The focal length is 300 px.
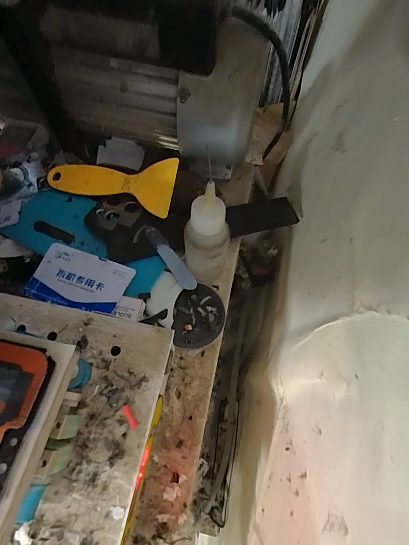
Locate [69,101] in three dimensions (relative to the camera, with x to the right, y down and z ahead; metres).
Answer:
(-0.115, -0.145, 0.252)

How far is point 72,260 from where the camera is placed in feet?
0.867

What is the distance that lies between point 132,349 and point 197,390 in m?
0.089

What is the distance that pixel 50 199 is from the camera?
0.301 meters

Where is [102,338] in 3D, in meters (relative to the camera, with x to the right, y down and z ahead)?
(-0.061, 0.039, 0.177)

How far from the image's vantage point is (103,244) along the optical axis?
27.1cm

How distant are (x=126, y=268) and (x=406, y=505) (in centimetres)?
22.4

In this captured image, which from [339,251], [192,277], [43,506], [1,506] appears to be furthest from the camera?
[192,277]

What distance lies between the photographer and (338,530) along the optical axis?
130 millimetres

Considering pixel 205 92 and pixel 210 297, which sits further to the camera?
pixel 210 297

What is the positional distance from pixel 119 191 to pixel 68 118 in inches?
2.94

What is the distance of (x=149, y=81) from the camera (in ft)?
0.759

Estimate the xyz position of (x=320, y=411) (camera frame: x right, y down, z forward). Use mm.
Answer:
(68, 81, 174)

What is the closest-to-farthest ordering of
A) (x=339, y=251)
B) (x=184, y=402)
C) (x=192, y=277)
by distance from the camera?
(x=339, y=251), (x=184, y=402), (x=192, y=277)

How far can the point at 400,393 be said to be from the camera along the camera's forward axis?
11.1cm

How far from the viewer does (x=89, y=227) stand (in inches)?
11.14

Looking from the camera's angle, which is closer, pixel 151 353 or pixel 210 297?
pixel 151 353

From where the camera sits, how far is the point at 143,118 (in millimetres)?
251

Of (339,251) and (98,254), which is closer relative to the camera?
(339,251)

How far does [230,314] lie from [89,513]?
29.1cm

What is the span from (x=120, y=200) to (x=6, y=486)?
0.239 metres

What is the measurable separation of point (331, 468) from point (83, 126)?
0.313m

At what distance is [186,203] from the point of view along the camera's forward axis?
285 millimetres
